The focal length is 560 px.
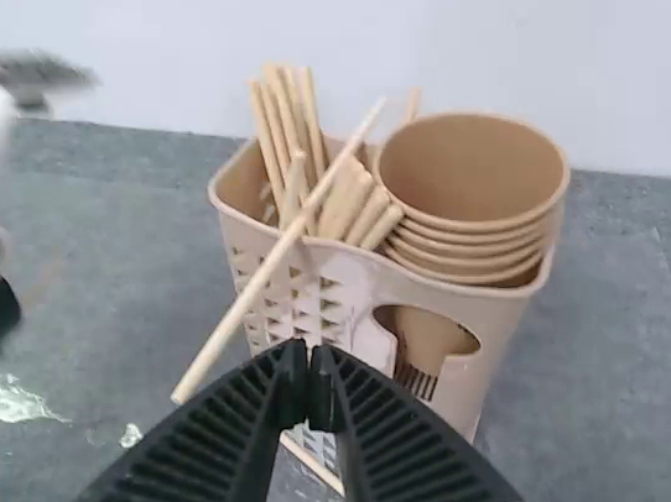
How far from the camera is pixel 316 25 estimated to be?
465 mm

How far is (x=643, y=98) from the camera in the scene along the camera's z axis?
0.46m

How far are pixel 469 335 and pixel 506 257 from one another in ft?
0.15

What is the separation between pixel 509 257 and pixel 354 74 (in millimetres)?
331

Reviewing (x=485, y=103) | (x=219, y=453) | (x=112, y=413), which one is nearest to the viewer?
(x=219, y=453)

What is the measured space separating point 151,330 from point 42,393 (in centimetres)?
7.3

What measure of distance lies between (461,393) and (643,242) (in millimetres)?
271

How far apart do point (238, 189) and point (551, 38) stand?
1.022 feet

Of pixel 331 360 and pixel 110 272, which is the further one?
pixel 110 272

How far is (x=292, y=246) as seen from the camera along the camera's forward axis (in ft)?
0.78

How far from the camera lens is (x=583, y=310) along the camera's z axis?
0.40m

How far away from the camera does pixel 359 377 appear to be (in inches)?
4.49

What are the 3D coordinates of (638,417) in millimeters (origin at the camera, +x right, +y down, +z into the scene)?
(188, 103, 343)

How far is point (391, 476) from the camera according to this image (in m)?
0.09

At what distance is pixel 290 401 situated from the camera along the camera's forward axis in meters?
0.12

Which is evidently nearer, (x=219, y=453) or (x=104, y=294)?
(x=219, y=453)

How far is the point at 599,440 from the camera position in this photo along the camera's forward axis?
33.3 cm

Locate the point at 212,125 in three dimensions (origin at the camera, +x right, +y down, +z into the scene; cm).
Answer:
(-12.1, -12.4, 55.2)

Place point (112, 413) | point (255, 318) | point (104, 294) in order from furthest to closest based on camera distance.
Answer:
point (104, 294) > point (112, 413) > point (255, 318)

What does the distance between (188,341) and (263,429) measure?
0.30 m

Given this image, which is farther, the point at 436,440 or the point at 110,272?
the point at 110,272

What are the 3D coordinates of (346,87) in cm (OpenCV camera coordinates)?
(1.0, -14.7, 50.0)

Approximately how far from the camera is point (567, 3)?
41.9 centimetres
